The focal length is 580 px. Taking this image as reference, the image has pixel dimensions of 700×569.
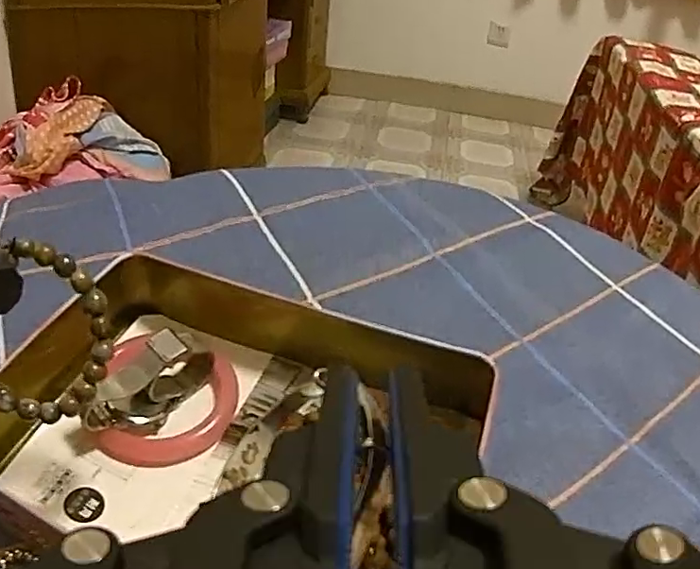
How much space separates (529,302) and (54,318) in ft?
0.890

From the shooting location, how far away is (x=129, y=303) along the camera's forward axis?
30.5 cm

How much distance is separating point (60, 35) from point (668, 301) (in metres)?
1.312

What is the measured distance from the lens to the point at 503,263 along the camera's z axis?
0.380 metres

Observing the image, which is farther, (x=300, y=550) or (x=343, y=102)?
(x=343, y=102)

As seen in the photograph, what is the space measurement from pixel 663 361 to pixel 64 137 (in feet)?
3.690

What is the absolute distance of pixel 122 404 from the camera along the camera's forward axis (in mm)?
243

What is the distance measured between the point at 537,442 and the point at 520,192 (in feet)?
5.269

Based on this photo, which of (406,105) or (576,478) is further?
(406,105)

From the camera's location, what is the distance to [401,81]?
2239mm

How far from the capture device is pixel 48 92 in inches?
43.65

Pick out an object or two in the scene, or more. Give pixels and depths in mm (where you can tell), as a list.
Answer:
- pink tin box [289, 310]: 276 mm
- dark bead bracelet [81, 348]
- pink bangle [195, 433]

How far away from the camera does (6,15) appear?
1.107m

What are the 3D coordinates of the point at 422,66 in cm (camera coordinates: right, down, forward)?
(29.2, -87.3, 220.3)

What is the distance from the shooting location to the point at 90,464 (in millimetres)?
237

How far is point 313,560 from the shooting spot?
0.225 ft

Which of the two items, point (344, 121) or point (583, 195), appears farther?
point (344, 121)

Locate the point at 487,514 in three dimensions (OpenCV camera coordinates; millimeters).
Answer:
(18, 31, 71)
